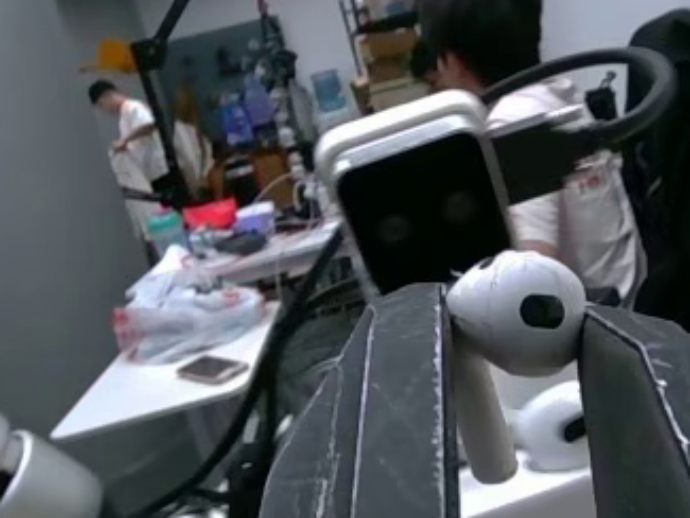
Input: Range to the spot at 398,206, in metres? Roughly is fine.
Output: 0.21m
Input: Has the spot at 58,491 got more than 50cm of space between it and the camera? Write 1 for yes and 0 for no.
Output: 0
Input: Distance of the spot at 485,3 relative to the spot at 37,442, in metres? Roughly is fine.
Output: 1.07m
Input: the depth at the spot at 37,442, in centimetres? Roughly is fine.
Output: 35cm
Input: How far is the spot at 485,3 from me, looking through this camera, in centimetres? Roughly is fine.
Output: 125cm
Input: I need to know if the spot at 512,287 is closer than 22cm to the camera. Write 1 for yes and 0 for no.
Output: 1
